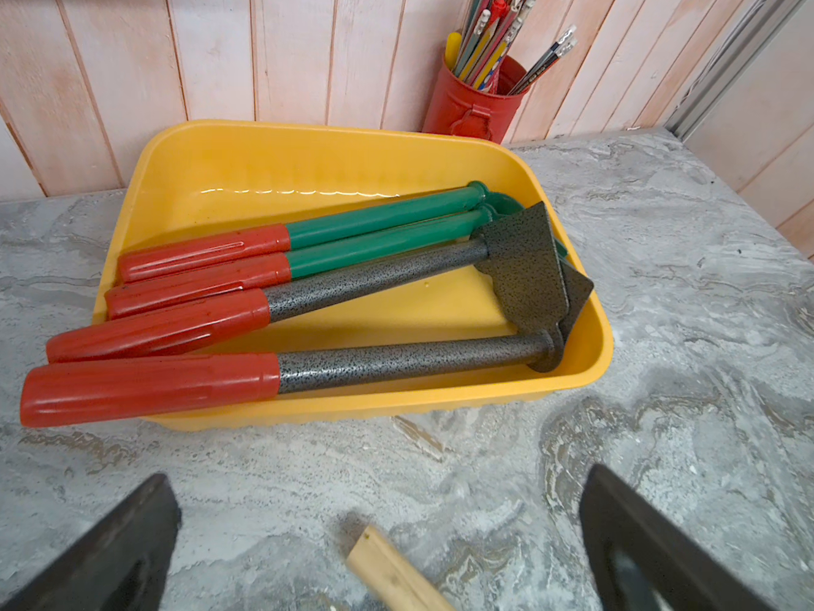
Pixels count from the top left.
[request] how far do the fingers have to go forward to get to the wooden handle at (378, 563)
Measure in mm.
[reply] 76 mm
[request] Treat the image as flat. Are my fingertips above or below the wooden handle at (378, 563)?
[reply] above
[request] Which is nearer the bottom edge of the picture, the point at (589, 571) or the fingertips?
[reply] the point at (589, 571)
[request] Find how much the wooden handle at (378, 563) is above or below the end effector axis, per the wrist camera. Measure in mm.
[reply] 174 mm down
